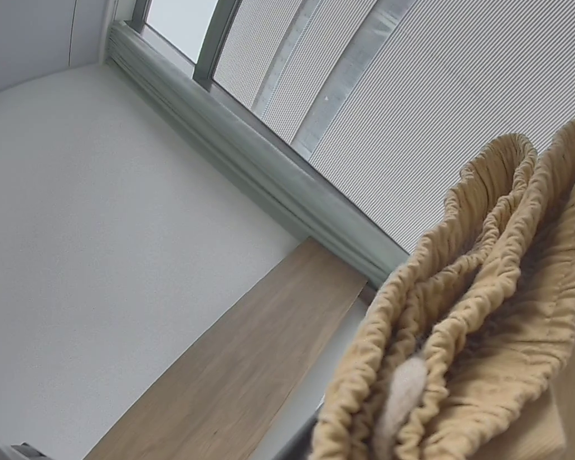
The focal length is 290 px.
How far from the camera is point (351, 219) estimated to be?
1.350 metres

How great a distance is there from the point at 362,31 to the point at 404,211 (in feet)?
2.752

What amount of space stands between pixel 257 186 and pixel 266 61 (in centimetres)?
65.2

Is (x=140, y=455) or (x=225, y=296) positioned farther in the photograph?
(x=225, y=296)

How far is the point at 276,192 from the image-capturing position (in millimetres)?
1489

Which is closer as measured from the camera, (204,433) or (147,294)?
(204,433)

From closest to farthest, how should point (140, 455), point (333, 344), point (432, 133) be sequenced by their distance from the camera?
point (140, 455), point (432, 133), point (333, 344)

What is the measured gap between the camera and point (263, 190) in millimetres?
1548

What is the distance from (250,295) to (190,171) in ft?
2.648

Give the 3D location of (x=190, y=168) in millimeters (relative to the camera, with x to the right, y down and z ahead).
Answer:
(-548, -338, 1635)

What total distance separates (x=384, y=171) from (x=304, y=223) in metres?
0.479

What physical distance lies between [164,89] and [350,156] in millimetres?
1167

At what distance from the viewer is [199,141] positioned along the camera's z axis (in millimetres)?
1659

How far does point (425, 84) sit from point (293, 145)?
75.3cm

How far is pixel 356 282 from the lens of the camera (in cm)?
142.6

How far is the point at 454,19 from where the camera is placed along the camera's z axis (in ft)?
2.691

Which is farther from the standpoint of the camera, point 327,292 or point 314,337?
point 327,292

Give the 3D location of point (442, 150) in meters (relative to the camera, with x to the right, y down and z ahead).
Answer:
(0.626, -0.349, 1.068)

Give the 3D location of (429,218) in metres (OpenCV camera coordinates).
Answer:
(0.636, -0.062, 1.203)

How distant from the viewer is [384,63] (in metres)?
1.071

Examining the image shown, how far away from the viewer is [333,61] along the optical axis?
1.207 metres

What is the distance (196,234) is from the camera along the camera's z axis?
1.395 metres

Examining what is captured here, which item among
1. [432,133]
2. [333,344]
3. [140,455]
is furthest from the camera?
[333,344]
